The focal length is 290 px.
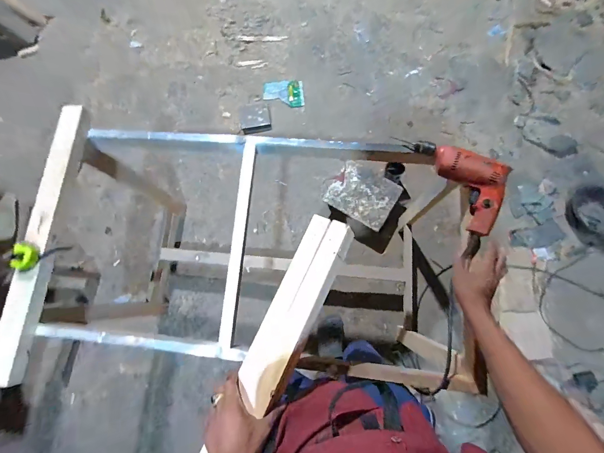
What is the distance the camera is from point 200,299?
4.820ft

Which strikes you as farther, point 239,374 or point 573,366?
point 573,366

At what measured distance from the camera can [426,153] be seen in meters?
0.733

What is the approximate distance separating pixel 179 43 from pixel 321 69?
93.4cm

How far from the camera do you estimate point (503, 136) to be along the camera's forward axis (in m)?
1.546

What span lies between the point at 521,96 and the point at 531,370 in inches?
73.24

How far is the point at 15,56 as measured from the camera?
190.0 centimetres

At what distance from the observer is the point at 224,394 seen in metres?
0.484

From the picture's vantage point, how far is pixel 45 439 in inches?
54.67

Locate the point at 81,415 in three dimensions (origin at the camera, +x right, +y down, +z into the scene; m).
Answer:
(-1.066, 0.914, 1.412)

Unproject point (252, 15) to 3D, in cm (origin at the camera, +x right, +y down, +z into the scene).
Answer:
(-33.1, -142.2, 196.2)

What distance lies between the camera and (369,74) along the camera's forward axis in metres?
1.824

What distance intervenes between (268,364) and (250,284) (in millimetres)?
1028

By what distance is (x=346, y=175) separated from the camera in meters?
1.438

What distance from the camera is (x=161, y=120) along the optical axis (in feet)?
5.609

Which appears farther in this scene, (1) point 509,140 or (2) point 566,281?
(1) point 509,140

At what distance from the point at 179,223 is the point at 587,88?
8.056ft

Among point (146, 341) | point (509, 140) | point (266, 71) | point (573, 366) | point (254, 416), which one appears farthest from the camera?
point (266, 71)

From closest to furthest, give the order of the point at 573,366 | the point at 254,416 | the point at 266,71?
the point at 254,416
the point at 573,366
the point at 266,71

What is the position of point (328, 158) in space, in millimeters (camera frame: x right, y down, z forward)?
(144, -368, 1565)

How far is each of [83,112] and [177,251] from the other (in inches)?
27.86

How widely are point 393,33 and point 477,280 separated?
182.2 centimetres
